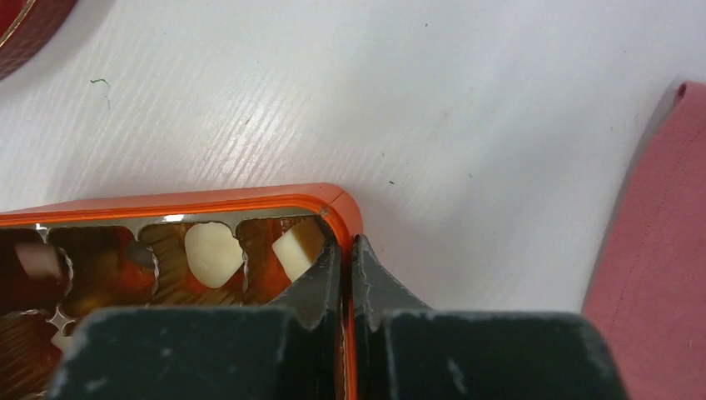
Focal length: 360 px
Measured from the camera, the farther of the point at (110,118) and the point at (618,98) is the point at (110,118).
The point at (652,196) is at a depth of seventeen centimetres.
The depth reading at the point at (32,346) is eighteen centimetres.
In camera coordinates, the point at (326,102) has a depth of eighteen centimetres.
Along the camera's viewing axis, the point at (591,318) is eighteen centimetres out.
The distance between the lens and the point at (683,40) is sixteen centimetres.
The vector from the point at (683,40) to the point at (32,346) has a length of thirty-four centimetres.
